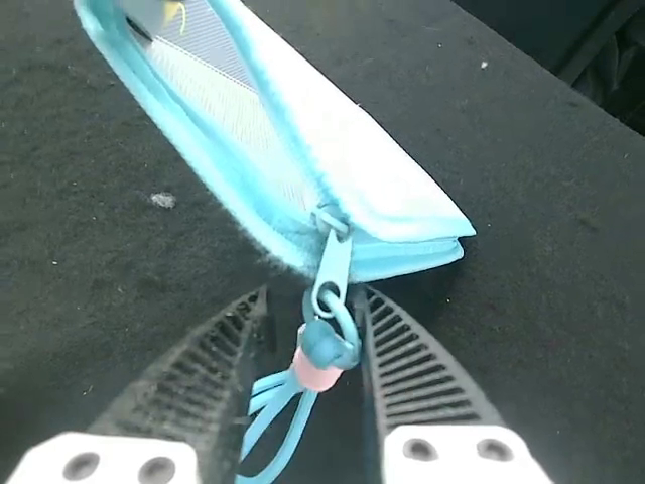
- Pick the farther one: the spot at pixel (50, 172) or the spot at pixel (559, 131). Reply in plain English.
- Between the spot at pixel (50, 172) and the spot at pixel (559, 131), the greater distance from the camera belongs to the spot at pixel (559, 131).
- Under 60 cm from the camera, the spot at pixel (68, 138)? Return a boolean.
- true
- Is the spot at pixel (617, 139) less than 19 cm from the camera? Return a boolean.
- false
- Range to the spot at pixel (287, 230)? Round it. Reply in plain English.
- The spot at pixel (287, 230) lies at roughly 14 cm from the camera.
- Report the depth value at the spot at pixel (423, 349). Round it. Reply in plain English.
- The camera is separated from the spot at pixel (423, 349) by 10 cm.
- Let me know the depth of the spot at pixel (409, 101). Round it. Reply in plain English.
- The spot at pixel (409, 101) lies at roughly 35 cm from the camera.
